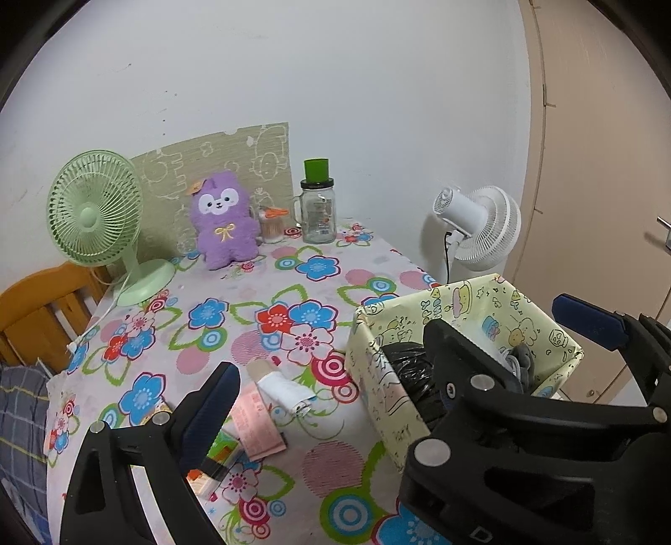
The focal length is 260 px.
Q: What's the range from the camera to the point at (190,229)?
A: The depth is 0.562 m.
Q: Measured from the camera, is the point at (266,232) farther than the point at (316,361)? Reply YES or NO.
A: YES
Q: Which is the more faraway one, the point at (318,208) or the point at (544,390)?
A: The point at (318,208) is farther.
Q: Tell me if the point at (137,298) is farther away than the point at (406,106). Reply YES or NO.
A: NO
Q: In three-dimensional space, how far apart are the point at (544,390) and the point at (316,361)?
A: Around 0.249 m, point to point.
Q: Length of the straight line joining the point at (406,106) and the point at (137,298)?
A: Around 0.840 m, point to point.
